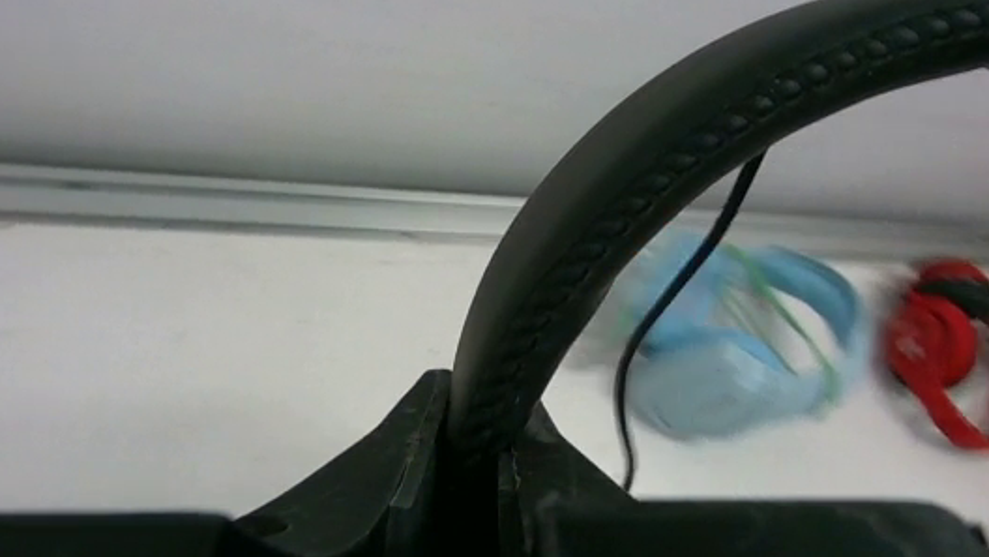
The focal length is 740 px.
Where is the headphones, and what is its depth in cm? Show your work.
Pixel: (929, 332)
Endpoints: (929, 265), (970, 448)
Span in the image = sqrt((970 - 929)**2 + (448 - 265)**2) = 188 px
Physical span ~ 18.0 cm
Distance = focal length * physical span / span in the image = 740 * 18.0 / 188 = 70.9 cm
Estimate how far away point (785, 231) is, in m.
0.788
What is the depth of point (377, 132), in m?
0.608
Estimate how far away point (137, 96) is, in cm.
53.9
